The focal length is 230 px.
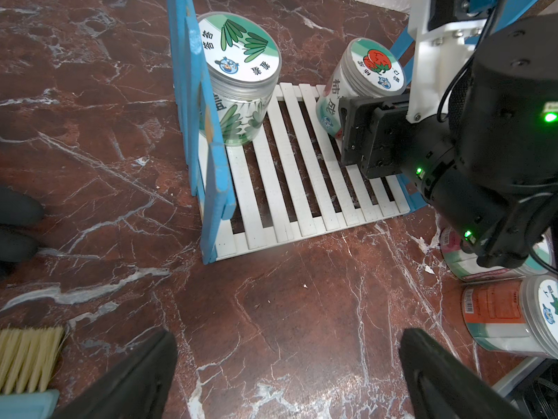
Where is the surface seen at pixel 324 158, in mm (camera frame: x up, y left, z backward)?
(64, -62, -314)

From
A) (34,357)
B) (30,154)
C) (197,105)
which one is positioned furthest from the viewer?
(30,154)

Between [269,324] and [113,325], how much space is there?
0.443ft

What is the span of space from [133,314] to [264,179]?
174mm

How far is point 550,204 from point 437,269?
0.792 feet

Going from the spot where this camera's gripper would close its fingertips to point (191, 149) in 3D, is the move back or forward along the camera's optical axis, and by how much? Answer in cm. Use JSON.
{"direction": "forward", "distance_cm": 9.5}

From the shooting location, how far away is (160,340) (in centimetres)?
8.8

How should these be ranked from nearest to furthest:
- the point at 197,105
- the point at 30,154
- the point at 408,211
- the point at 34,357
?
the point at 197,105 → the point at 34,357 → the point at 30,154 → the point at 408,211

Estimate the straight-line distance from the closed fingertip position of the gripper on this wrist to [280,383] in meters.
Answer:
0.166

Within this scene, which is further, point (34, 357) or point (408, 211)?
point (408, 211)

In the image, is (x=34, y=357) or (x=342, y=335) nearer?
(x=34, y=357)

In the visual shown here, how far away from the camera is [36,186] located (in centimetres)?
22.0

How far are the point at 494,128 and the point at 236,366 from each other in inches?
9.76

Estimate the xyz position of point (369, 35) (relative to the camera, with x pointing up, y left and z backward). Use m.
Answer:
(0.351, -0.196, -0.496)

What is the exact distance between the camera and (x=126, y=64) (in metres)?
0.291

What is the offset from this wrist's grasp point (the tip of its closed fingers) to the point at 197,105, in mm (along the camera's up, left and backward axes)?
(111, 54, -54)

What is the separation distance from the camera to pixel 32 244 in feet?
0.634

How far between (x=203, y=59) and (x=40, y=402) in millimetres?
241

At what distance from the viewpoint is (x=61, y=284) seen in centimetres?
20.2

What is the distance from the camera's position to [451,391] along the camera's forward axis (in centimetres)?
6.5

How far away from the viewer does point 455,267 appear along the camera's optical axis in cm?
33.0

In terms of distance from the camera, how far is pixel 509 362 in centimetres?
31.5

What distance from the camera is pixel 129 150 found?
25.7 centimetres

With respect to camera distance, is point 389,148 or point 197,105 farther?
point 389,148

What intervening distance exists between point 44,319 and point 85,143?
0.154 meters

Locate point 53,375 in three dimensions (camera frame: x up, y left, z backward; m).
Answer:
(-0.116, 0.169, -0.182)

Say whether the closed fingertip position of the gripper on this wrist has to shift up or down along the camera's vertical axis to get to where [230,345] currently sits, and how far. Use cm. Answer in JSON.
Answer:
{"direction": "down", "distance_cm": 6.9}
